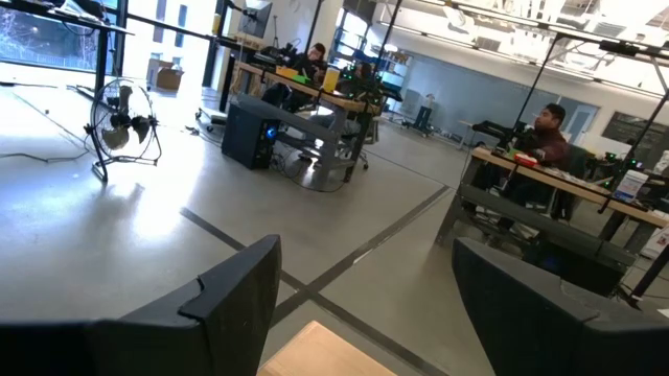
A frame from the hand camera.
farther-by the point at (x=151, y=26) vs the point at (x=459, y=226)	0.99 meters.
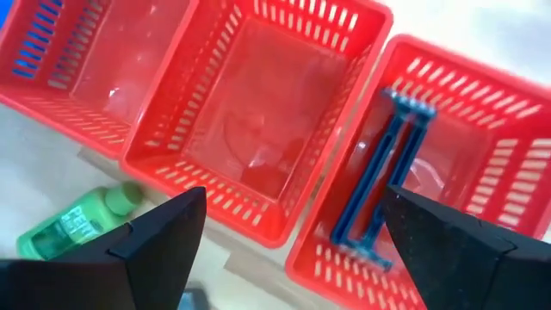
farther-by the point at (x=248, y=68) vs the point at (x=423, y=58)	0.06 meters.
